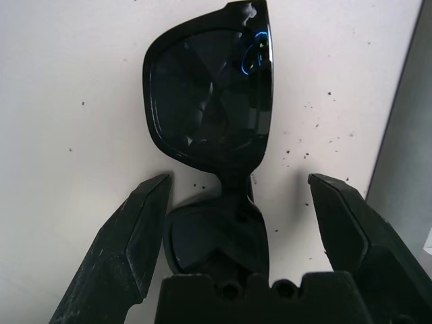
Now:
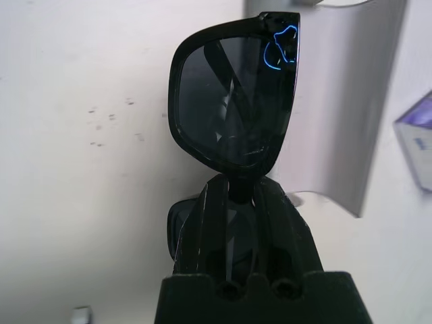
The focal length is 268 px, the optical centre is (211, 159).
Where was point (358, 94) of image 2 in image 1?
out of view
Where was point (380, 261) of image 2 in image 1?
out of view
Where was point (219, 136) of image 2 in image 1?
moved
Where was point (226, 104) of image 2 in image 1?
moved
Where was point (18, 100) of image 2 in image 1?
[111, 135]
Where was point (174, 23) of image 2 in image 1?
[325, 32]
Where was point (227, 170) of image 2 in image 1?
moved
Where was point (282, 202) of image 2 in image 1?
on the gripper
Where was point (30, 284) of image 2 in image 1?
out of view
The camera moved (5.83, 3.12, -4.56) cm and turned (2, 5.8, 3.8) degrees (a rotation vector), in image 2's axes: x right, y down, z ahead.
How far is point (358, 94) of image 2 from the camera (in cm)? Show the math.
Match in image 1: out of view, so can't triangulate
Depth by eye ≈ 19.6 cm
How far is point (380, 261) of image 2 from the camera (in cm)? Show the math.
Match in image 1: out of view, so can't triangulate
Depth by eye ≈ 30.9 cm
